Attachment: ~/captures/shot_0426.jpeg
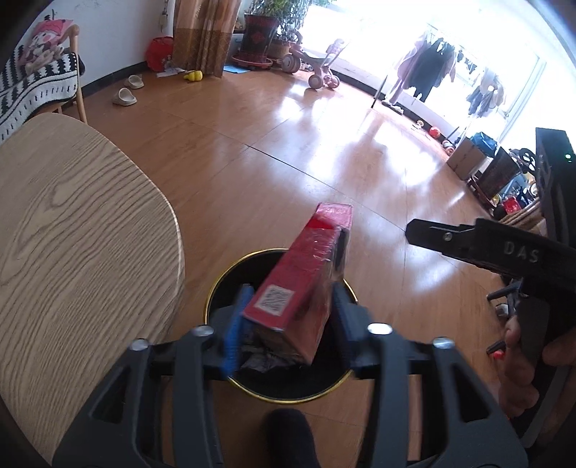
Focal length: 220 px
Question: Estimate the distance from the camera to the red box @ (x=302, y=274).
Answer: 10.4 cm

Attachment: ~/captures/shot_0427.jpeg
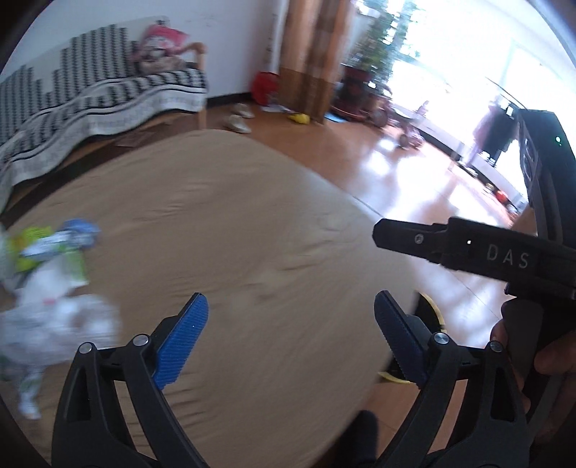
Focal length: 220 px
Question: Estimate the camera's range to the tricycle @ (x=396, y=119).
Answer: 200.2 cm

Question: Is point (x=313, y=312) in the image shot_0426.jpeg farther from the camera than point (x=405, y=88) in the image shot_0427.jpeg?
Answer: no

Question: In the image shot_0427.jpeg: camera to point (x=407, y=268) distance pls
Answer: 26.6 cm

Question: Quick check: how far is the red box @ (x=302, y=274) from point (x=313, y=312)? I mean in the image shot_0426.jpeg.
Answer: 2.3 cm

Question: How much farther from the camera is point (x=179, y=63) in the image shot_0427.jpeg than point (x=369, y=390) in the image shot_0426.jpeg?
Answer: 37.6 cm

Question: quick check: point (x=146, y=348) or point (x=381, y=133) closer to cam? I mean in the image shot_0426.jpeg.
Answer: point (x=146, y=348)

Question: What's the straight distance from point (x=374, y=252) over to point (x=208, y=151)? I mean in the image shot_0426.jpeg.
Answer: 78.2 cm

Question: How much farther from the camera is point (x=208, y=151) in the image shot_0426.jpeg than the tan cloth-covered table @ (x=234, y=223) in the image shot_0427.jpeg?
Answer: 57.6 cm

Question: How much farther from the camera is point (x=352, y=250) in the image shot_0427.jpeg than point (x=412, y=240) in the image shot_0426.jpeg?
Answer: 13.0 cm

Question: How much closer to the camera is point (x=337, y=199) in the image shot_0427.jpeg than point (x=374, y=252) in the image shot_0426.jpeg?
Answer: 44.2 cm

